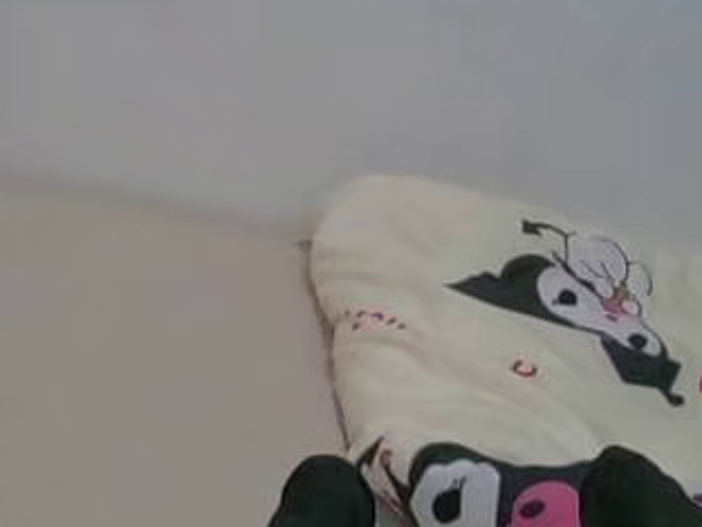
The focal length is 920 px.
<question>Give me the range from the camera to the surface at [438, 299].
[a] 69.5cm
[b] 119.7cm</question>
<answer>[a] 69.5cm</answer>
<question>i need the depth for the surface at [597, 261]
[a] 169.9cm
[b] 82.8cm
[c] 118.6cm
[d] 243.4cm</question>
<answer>[b] 82.8cm</answer>
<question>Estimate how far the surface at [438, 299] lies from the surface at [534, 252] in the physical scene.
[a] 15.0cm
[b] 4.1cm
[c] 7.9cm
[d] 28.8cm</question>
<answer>[a] 15.0cm</answer>
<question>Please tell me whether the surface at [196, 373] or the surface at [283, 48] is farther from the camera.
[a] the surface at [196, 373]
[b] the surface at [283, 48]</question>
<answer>[b] the surface at [283, 48]</answer>
